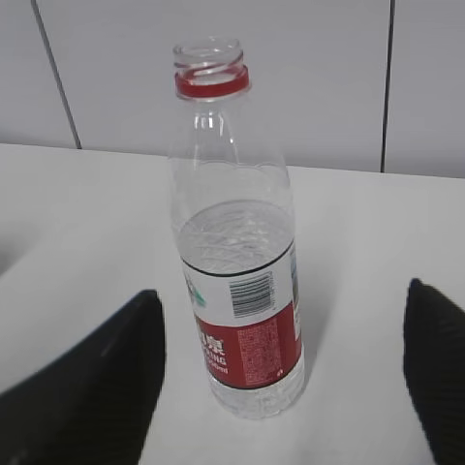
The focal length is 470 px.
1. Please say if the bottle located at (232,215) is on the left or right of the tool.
left
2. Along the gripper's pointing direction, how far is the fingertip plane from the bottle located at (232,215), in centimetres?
10.4 centimetres
